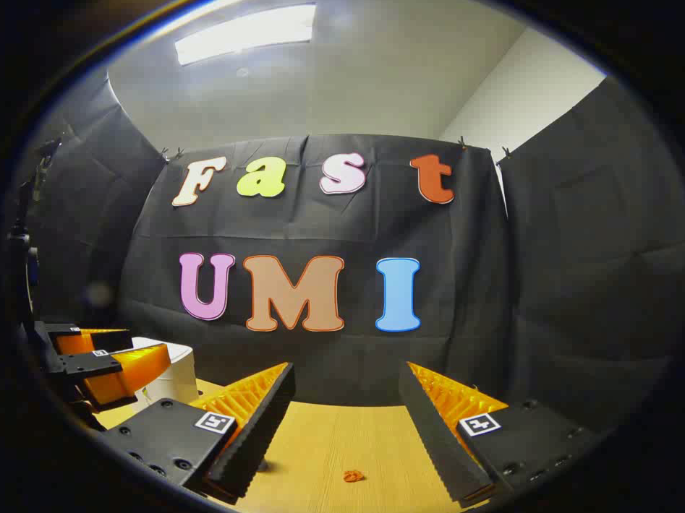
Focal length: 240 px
| the surface at (467, 256) camera range | 0.81 m |
| lens-to-surface at (290, 261) distance | 0.83 m |
| closest to lens, the surface at (171, 309) or the surface at (538, 338) | the surface at (538, 338) |
| which farther the surface at (226, 243) or the surface at (328, 106) | the surface at (328, 106) |
